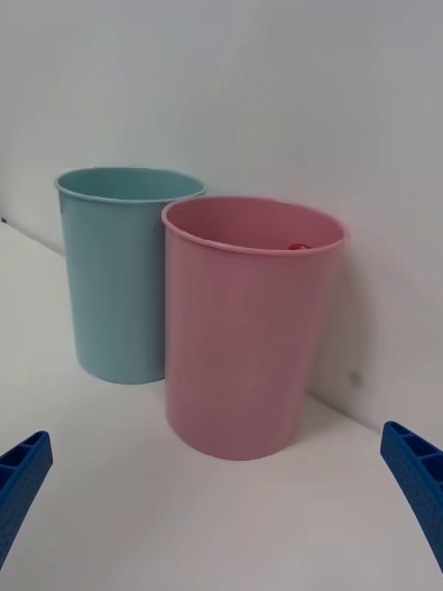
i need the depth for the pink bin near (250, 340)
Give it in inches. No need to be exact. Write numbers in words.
fourteen inches

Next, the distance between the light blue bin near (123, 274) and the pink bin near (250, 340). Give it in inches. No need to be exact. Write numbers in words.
six inches

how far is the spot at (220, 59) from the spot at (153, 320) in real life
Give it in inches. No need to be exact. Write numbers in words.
eleven inches

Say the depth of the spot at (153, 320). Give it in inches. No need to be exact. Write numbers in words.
nineteen inches

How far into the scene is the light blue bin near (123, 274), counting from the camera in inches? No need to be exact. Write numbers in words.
eighteen inches

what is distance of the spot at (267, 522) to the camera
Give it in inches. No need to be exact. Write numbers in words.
fifteen inches

